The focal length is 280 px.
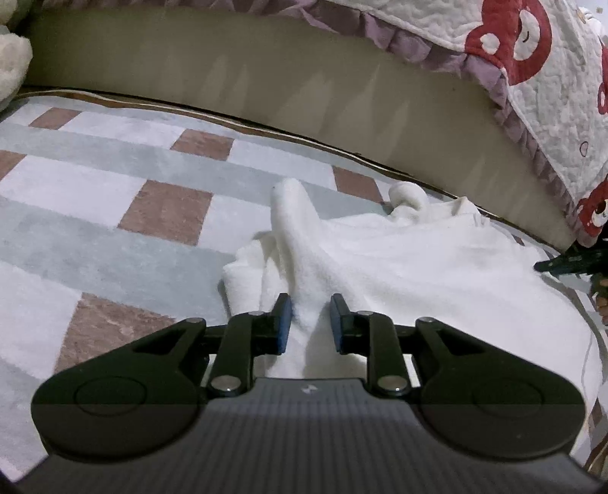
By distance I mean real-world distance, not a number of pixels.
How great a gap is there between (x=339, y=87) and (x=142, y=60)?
0.308 meters

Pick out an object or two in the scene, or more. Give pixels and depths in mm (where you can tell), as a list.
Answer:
- mat (95, 198): 196 mm
- white fleecy garment (437, 262)
- plush toy (11, 65)

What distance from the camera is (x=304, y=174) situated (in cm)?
33.8

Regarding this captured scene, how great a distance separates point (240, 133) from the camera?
1.195ft

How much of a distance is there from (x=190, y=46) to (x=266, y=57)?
0.117 meters

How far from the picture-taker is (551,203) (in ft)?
1.689

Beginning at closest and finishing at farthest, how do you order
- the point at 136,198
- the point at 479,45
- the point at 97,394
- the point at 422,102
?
the point at 97,394, the point at 136,198, the point at 479,45, the point at 422,102

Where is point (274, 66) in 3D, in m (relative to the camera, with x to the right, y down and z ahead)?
(-0.047, -0.242, 0.353)

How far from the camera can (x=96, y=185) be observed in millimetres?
206

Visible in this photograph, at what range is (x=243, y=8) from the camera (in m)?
0.283

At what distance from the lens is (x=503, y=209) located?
530mm

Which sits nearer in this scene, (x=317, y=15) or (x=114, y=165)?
(x=114, y=165)

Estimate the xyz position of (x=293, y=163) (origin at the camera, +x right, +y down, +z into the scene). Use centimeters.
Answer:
(-1.9, -9.0, 34.7)

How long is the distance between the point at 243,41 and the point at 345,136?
8.56 inches

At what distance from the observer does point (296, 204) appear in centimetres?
19.2

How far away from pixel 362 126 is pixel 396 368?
1.354 feet

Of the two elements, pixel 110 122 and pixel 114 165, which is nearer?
pixel 114 165

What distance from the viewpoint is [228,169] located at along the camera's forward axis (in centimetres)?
29.2
